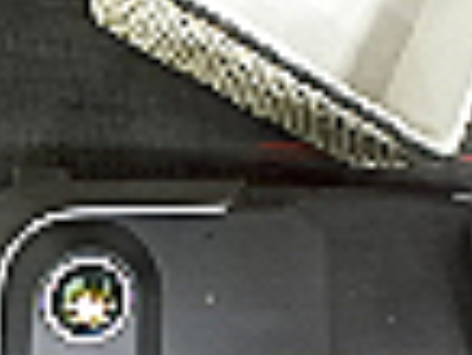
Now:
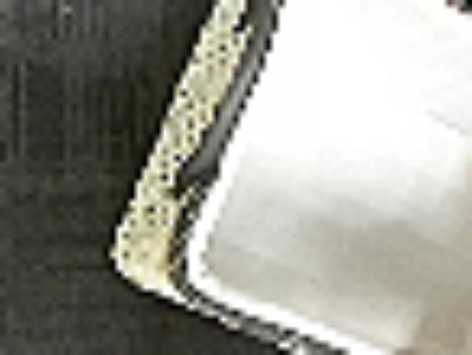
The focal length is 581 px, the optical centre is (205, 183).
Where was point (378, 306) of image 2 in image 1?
hidden
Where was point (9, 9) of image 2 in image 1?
out of view
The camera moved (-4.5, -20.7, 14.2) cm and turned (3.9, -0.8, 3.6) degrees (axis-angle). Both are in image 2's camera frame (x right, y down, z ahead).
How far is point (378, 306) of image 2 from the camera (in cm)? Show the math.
Match in image 1: hidden, so can't triangulate
Depth by eye ≈ 58.4 cm
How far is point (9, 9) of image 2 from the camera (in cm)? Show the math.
Match in image 1: out of view, so can't triangulate
Depth by eye ≈ 50.2 cm
